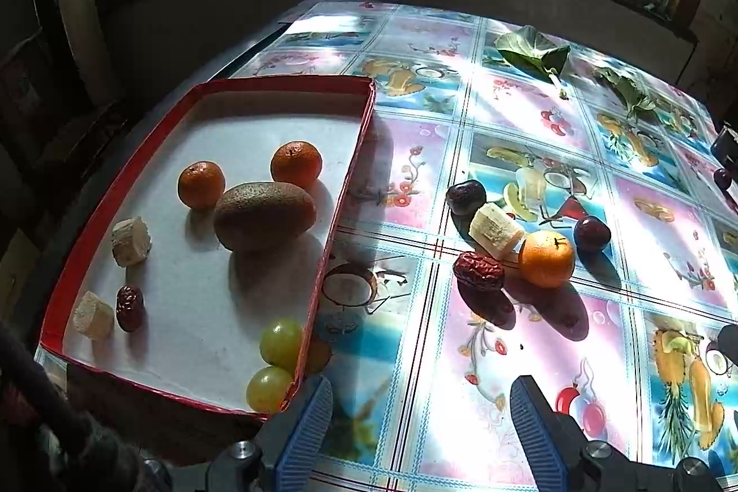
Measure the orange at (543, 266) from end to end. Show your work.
True size ≈ 3.4 cm
Edge pixels: (537, 286), (555, 232)
Apparent size = √((555 − 537)² + (286 − 232)²) = 57 px
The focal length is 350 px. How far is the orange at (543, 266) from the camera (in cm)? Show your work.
Depth = focal length × true size / apparent size = 350 × 3.4 / 57 = 20.9 cm
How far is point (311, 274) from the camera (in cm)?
19.8
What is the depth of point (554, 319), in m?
0.204
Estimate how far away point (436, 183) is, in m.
0.249
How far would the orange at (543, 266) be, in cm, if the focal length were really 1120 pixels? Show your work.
Depth = focal length × true size / apparent size = 1120 × 3.4 / 57 = 66.8 cm
